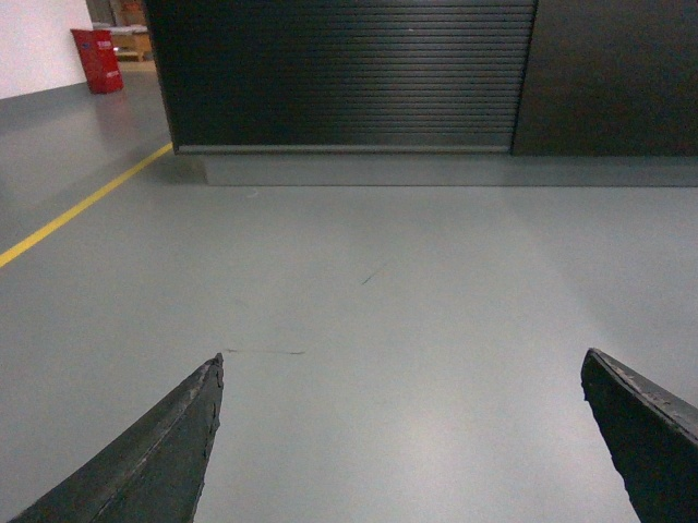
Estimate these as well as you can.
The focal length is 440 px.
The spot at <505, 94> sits 1.56 meters from the camera.
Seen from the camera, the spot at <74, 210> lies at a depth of 1.63 meters.
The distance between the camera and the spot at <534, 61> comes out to 1.50 meters.
